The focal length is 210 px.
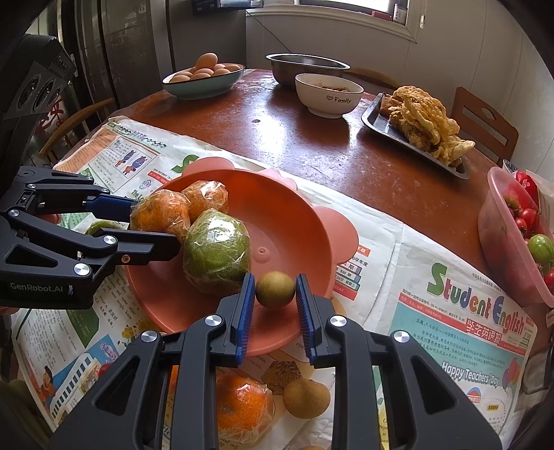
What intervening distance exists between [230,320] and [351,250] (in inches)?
3.60

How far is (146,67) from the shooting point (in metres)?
0.554

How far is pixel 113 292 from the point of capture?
0.133m

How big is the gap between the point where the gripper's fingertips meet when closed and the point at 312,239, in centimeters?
4.3

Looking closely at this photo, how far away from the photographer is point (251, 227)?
6.68 inches

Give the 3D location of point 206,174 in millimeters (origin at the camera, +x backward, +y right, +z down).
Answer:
(-175, -59, -47)

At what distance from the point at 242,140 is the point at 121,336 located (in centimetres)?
25.3

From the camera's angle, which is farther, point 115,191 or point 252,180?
point 115,191

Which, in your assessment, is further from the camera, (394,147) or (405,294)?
(394,147)

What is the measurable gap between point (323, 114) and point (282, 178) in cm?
20.8

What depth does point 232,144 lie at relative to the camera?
0.821ft

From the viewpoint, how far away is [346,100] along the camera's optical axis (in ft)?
0.852

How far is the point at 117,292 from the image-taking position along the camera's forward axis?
13.3 cm

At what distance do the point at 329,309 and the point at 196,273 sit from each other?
7.4 centimetres

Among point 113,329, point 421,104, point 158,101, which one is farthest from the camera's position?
point 158,101

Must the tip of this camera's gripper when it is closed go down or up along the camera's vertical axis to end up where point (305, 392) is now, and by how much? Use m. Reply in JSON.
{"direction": "down", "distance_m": 0.051}

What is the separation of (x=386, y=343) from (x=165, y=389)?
86mm

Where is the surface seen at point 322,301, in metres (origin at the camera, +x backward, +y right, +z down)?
(-0.096, 0.023, 0.035)

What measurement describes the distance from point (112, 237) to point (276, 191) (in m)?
0.123

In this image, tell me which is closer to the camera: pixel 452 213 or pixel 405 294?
pixel 405 294

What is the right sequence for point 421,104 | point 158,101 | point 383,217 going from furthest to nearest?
point 158,101 > point 421,104 > point 383,217

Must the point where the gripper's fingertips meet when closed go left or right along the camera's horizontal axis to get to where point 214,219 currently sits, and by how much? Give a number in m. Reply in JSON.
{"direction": "left", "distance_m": 0.038}

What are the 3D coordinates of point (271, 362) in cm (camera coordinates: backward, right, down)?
(-11.5, -0.2, 8.4)

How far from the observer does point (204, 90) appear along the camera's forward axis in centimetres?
33.7

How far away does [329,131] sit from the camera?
281 mm

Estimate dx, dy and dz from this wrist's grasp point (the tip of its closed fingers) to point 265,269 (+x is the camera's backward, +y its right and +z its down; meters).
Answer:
(-0.020, -0.008, -0.007)

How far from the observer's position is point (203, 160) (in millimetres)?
187
